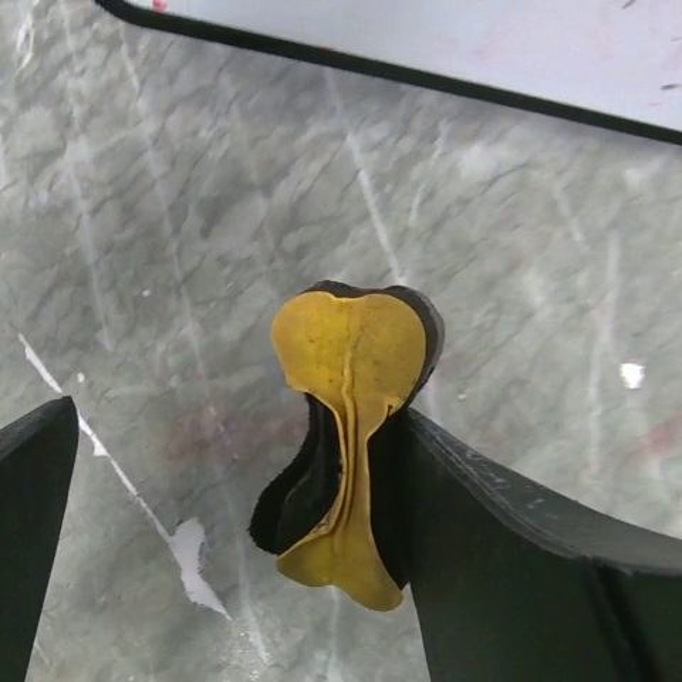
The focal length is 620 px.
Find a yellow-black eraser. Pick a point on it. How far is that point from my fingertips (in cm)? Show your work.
Where the fingertips would meet: pixel (234, 417), depth ~ 14.9 cm
Yellow-black eraser: pixel (351, 370), depth ~ 12.9 cm
Forward = object depth - fingertip depth = 12.9 - 14.9 = -2.0 cm
Right of the fingertips ~ 2.5 cm
Down from the fingertips ~ -1.2 cm
Distance = sqrt(forward**2 + right**2 + down**2) = sqrt((-2.0)**2 + 2.5**2 + (-1.2)**2) = 3.4 cm
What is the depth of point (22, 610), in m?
0.113
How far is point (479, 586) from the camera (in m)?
0.088
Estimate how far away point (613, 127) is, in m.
0.234
